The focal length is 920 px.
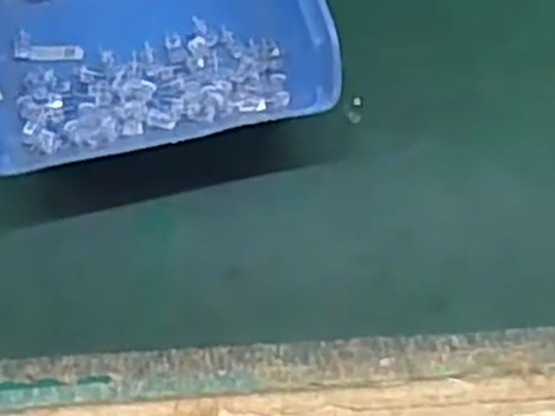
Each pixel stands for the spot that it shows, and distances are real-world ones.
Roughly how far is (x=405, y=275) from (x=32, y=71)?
0.135m

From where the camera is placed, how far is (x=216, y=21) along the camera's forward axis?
306mm

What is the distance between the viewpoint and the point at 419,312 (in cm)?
27.0

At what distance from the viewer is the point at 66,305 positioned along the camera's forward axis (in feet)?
0.883

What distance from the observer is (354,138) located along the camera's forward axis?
0.296 m

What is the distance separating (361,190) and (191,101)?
61mm

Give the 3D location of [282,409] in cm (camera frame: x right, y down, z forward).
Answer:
(0.1, 5.5, 25.6)

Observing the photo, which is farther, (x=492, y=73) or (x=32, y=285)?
(x=492, y=73)

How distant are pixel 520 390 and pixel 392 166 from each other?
0.077 m

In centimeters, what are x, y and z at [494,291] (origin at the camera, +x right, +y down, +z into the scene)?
(6.3, 2.4, 27.4)

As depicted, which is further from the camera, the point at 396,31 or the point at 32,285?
the point at 396,31

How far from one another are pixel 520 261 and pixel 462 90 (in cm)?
6.2

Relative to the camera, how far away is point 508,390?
261 millimetres

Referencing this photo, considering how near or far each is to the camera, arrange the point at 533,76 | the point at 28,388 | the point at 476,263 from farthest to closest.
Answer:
the point at 533,76 → the point at 476,263 → the point at 28,388

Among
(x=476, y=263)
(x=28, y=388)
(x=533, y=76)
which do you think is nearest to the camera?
(x=28, y=388)

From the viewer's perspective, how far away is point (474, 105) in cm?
30.2

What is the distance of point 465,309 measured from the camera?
0.270m

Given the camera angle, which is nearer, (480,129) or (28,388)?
(28,388)

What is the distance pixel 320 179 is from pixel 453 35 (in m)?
0.072

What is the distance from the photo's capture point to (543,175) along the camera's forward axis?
11.48 inches

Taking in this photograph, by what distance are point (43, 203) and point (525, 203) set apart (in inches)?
5.84

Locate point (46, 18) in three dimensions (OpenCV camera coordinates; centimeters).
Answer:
(-7.9, -6.5, 31.0)

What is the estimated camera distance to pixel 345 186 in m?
0.289
